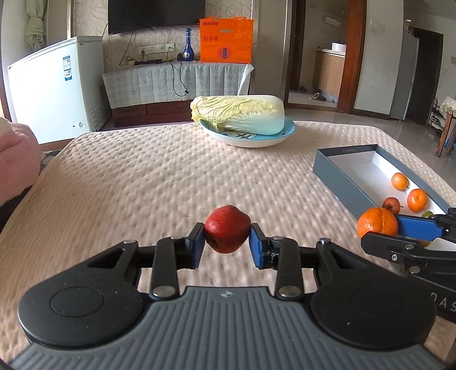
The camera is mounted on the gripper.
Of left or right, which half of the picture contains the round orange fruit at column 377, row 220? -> right
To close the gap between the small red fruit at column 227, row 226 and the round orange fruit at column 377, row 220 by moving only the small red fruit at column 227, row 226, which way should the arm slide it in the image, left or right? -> right
